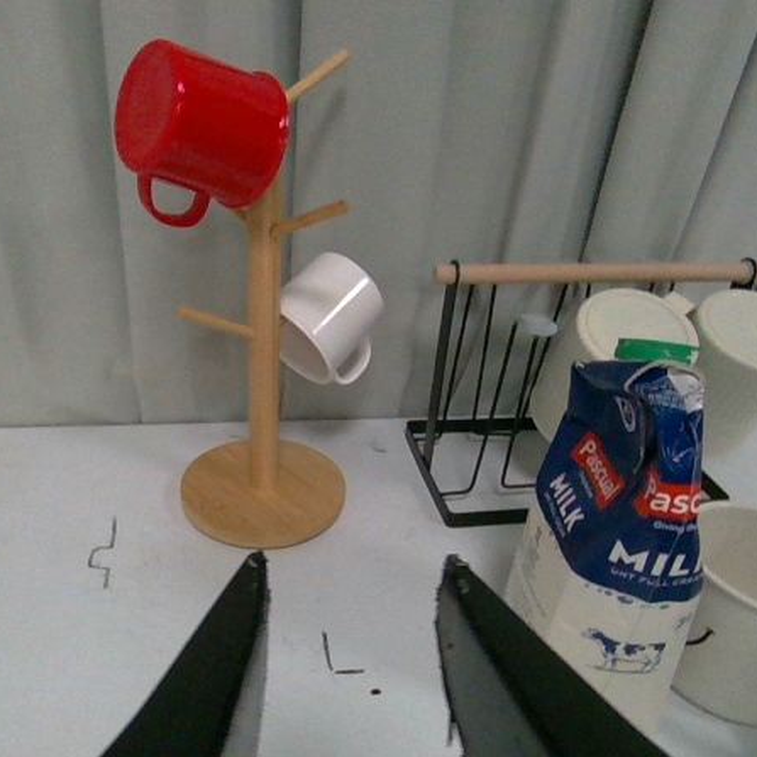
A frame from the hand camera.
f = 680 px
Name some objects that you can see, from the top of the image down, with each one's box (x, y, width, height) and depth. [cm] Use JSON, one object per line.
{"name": "red mug", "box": [115, 39, 175, 188], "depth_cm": 33.3}
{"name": "wooden mug tree", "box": [180, 51, 169, 498], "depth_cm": 50.6}
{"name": "white mug", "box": [279, 252, 104, 132], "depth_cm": 45.5}
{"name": "white mug", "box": [530, 288, 168, 152], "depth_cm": 42.9}
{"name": "blue milk carton", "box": [505, 361, 198, 371], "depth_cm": 28.7}

